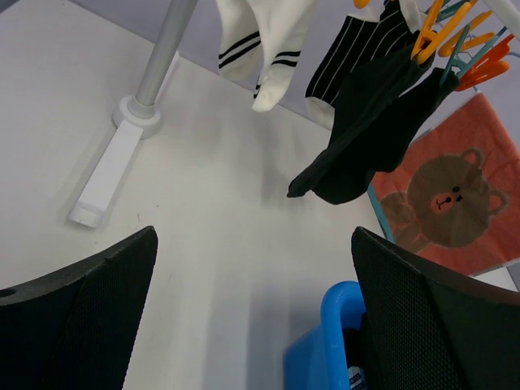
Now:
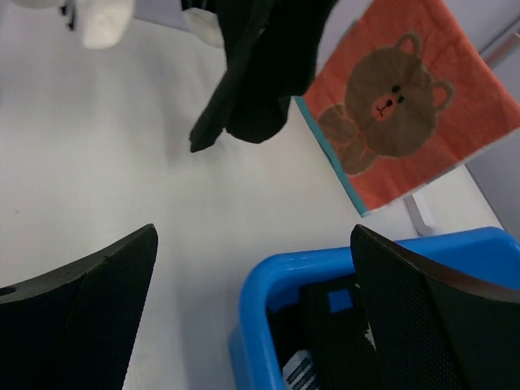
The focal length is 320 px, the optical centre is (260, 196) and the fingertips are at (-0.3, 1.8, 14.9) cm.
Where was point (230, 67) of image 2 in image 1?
[336, 143]
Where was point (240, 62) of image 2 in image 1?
[346, 141]
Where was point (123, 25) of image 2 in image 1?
[276, 100]
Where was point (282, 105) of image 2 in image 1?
[367, 177]
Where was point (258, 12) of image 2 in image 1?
[370, 112]
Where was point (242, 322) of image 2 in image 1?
[322, 320]
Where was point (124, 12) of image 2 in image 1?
[280, 92]
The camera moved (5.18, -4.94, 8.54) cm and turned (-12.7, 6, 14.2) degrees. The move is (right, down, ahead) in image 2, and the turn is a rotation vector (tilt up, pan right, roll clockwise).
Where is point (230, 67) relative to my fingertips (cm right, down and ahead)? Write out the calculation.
Match in image 1: (336, 143)
Lens distortion: small
Without the rotation = (336, 143) rotated by (12.7, -6, -14.2) degrees = (281, 54)
Parallax in x = 281 − 230 = 51 px
Pixels from centre = 281 − 260 = 21 px
Depth = (focal length × move right − pixels from centre × move ahead) / parallax = (320 × 5.18 − 21 × 8.54) / 51 = (1657.6 − 179.34) / 51 = 1478.26 / 51 = 29.0 cm
Right of the camera = (x − centre x) × depth / focal length = (230 − 260) × 29.0 / 320 = -2.7 cm
Down from the camera = (y − centre y) × depth / focal length = (67 − 196) × 29.0 / 320 = -11.7 cm
Offset = (right, down, depth) − fingertips = (-2.7, -11.7, 29.0) − (-0.3, 1.8, 14.9) = (-2.4, -13.5, 14.1) cm
Would the fingertips close on that exact spot? no
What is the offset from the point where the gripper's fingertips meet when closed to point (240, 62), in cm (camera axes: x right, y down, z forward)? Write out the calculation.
Match in image 1: (346, 141)
Lens distortion: small
Without the rotation = (346, 141) rotated by (12.7, -6, -14.2) degrees = (290, 50)
Parallax in x = 290 − 240 = 50 px
Pixels from centre = 290 − 260 = 30 px
Depth = (focal length × move right − pixels from centre × move ahead) / parallax = (320 × 5.18 − 30 × 8.54) / 50 = (1657.6 − 256.2) / 50 = 1401.4 / 50 = 28.0 cm
Right of the camera ≈ -1.8 cm
Down from the camera ≈ -11.9 cm
Offset = (right, down, depth) − fingertips = (-1.8, -11.9, 28.0) − (-0.3, 1.8, 14.9) = (-1.5, -13.7, 13.1) cm
Would the fingertips close on that exact spot? no
